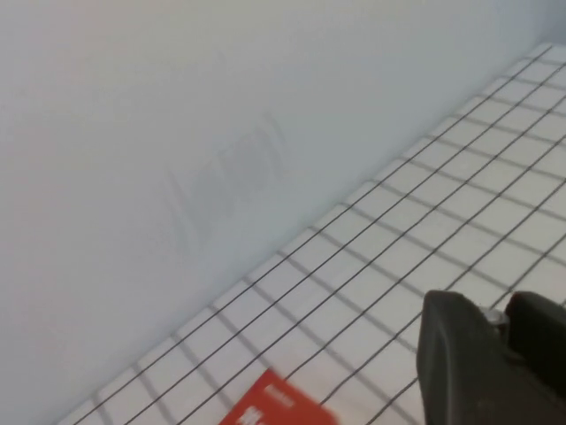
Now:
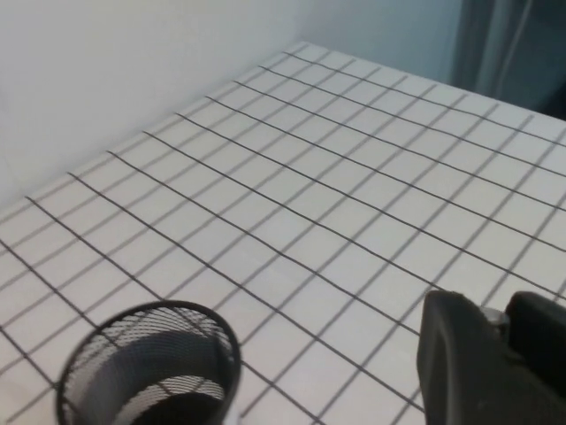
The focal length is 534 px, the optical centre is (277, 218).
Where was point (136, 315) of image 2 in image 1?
hidden
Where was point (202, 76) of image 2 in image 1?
[444, 97]
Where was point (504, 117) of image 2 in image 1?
out of view
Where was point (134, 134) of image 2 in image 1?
[384, 162]
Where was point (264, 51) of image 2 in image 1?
[505, 61]
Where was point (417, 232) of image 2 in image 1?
out of view
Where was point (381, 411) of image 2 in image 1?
out of view
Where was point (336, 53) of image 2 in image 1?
out of view
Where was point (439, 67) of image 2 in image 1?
out of view
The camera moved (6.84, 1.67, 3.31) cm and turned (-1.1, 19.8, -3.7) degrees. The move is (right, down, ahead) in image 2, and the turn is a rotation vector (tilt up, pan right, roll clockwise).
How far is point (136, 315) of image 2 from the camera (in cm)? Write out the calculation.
Match in image 1: hidden, so can't triangulate
Depth: about 28.3 cm
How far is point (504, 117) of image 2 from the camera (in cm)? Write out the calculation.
Match in image 1: out of view, so can't triangulate
Depth: about 57.1 cm
